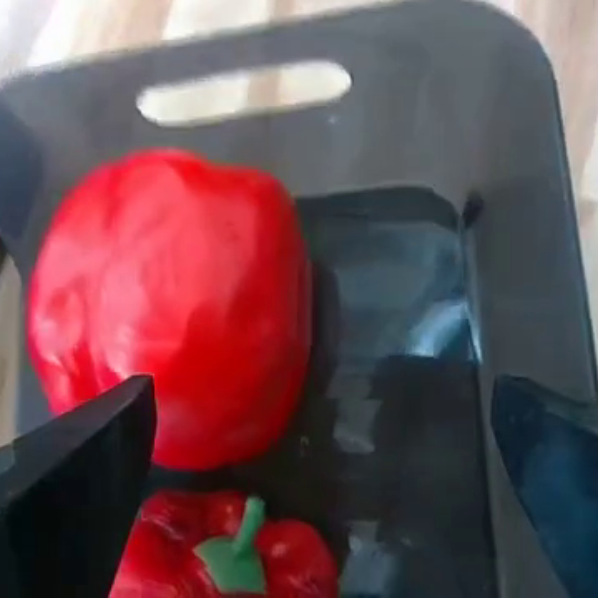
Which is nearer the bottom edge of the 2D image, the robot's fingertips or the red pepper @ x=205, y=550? the red pepper @ x=205, y=550
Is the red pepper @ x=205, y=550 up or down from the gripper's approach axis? down
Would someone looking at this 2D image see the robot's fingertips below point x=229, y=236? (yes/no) yes
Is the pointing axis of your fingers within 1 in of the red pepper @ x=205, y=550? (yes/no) no
